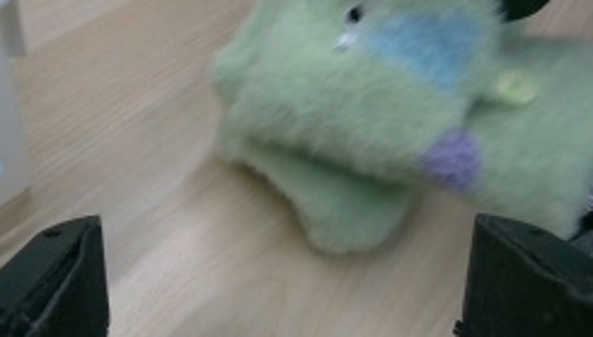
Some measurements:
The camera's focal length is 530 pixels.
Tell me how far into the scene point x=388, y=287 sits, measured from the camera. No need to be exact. About 0.18 metres
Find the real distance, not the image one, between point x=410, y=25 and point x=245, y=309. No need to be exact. About 0.09 metres
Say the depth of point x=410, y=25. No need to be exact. About 0.15 metres
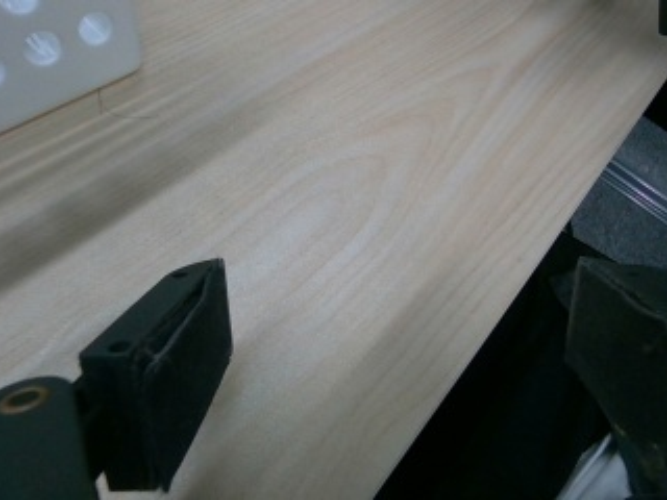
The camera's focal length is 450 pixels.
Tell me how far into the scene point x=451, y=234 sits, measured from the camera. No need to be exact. About 0.14 metres
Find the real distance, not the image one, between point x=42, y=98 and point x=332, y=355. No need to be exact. About 0.11 metres
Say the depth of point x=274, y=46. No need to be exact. About 0.17 metres
